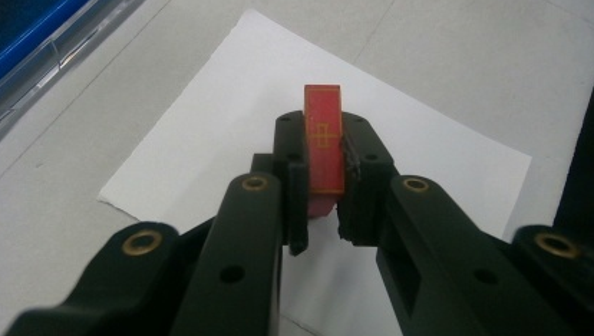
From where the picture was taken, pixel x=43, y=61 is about 12.5 cm away.
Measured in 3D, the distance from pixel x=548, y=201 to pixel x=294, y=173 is 12.2 cm.
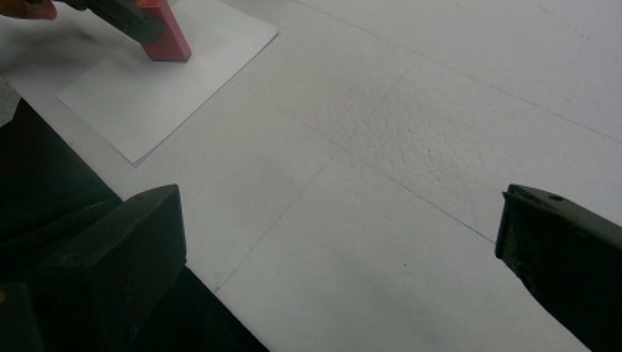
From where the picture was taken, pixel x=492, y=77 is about 20.5 cm away.
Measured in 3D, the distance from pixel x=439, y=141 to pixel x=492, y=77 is 6.3 cm.
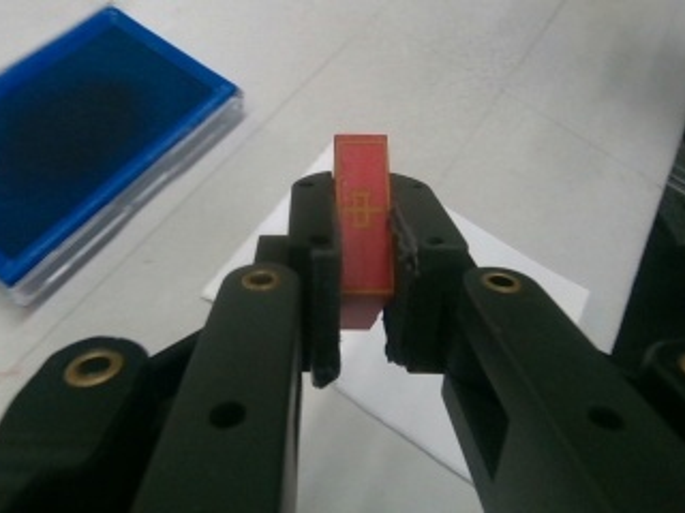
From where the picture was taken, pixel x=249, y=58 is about 25.6 cm away.
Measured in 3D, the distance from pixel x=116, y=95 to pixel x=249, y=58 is 7.8 cm.
